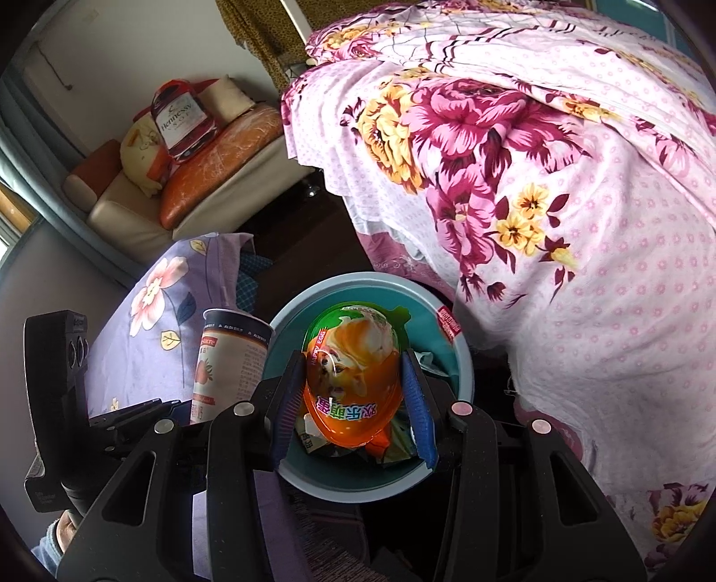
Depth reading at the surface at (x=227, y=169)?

It's 86.4 cm away.

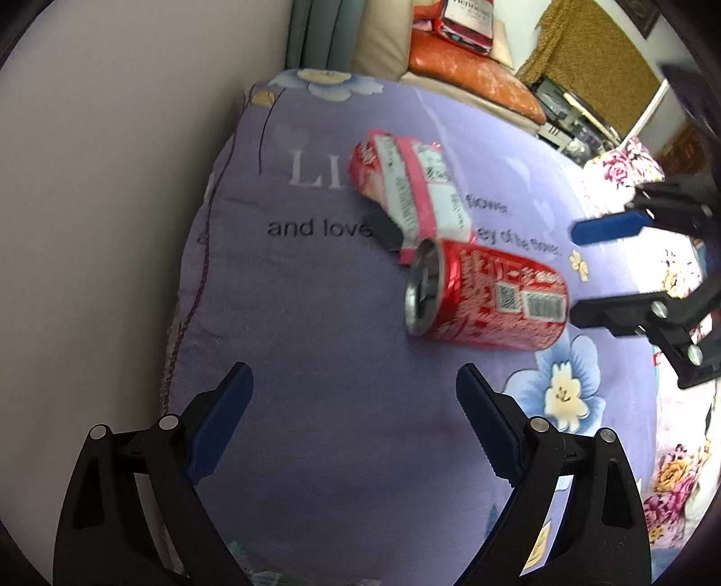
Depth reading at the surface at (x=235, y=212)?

It's 16.6 cm away.

